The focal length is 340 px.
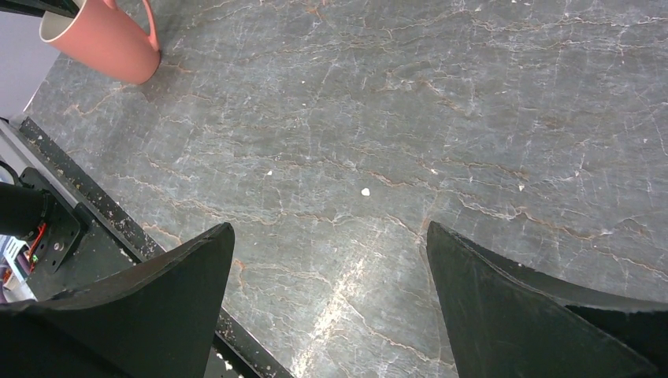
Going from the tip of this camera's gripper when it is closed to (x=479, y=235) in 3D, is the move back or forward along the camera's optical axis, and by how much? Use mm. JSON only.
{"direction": "forward", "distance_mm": 82}

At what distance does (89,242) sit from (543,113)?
0.480 m

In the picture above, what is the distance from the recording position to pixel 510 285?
80 millimetres

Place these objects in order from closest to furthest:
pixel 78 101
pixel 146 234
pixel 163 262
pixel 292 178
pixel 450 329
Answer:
pixel 163 262
pixel 450 329
pixel 292 178
pixel 146 234
pixel 78 101

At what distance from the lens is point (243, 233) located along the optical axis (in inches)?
12.34

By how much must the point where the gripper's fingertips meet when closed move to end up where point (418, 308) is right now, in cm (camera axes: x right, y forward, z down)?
(6.1, 8.4, 6.4)

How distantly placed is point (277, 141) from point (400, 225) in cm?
14.6

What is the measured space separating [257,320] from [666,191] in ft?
0.957

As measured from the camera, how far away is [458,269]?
112 mm

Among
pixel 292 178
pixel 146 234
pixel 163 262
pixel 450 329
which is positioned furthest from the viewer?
pixel 146 234

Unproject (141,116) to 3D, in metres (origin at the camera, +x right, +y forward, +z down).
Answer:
(-0.244, 0.431, -0.094)

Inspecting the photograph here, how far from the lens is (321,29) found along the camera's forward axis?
34.6cm

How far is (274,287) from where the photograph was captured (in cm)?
28.4

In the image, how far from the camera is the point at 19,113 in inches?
23.48

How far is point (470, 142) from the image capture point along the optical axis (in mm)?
252

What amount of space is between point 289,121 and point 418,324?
21.1cm

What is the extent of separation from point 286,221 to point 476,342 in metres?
0.216

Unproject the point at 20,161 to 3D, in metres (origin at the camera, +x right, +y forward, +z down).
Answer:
(-0.490, 0.530, -0.046)

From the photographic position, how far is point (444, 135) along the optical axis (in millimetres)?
261

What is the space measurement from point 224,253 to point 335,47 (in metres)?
0.259

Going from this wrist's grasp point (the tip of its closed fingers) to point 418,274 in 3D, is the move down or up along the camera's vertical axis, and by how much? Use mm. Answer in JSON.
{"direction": "down", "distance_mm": 42}

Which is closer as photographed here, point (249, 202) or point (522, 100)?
point (522, 100)

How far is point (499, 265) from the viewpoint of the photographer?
0.094 m

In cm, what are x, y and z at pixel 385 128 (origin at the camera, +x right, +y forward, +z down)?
(4.4, 28.4, -5.1)

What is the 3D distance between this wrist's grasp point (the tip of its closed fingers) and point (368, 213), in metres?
0.123

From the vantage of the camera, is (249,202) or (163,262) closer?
(163,262)

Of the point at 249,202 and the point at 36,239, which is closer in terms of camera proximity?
the point at 249,202
